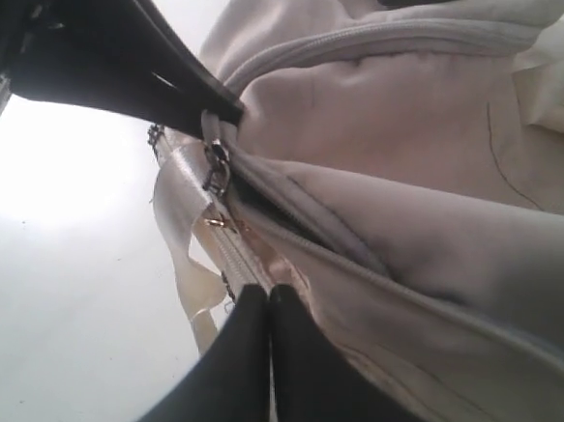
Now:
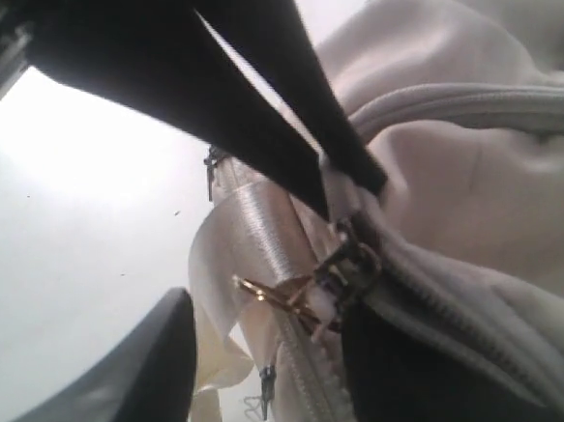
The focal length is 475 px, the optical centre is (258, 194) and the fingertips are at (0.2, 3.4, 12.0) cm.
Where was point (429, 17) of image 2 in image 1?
out of view
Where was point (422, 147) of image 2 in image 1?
[275, 88]
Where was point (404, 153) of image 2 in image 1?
[264, 95]
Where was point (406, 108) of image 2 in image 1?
[262, 66]
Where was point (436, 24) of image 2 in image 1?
[275, 2]
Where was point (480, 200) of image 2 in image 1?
[320, 113]
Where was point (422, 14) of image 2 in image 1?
out of view
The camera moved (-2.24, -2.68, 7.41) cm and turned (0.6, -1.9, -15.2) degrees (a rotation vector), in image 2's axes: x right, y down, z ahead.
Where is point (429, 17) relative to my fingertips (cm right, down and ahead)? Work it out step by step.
Same point in image 1: out of view, so can't triangulate
Depth ≈ 16.2 cm
Right of the camera = (x - centre x) · depth / focal length = (429 - 258) · 16.2 / 475 = 5.8 cm
Down from the camera = (y - centre y) · depth / focal length = (17 - 194) · 16.2 / 475 = -6.0 cm
From the fingertips = (right, down, depth) - fingertips = (5.8, -6.0, 16.2) - (0.2, 3.4, 12.0) = (5.6, -9.4, 4.2) cm
Between the fingers? no
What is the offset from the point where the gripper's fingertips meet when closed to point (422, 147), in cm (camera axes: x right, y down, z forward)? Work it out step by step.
Same point in image 1: (275, 88)
Lens distortion: small
With the camera's turn undone = (275, 88) rotated by (-0.6, 1.9, 15.2) degrees = (317, 103)
Parallax in x = 317 - 422 = -105 px
Pixels from centre = 317 - 258 = 59 px
Depth = (focal length · move right - pixels from centre · move ahead) / parallax = (475 · (-2.24) - 59 · 7.41) / (-105) = (-1064 - 437.19) / (-105) = -1501.19 / (-105) = 14.3 cm
Right of the camera = (x - centre x) · depth / focal length = (422 - 258) · 14.3 / 475 = 4.9 cm
Down from the camera = (y - centre y) · depth / focal length = (147 - 194) · 14.3 / 475 = -1.4 cm
From the fingertips = (right, down, depth) - fingertips = (4.9, -1.4, 14.3) - (0.2, 3.4, 12.0) = (4.7, -4.8, 2.3) cm
Between the fingers? no
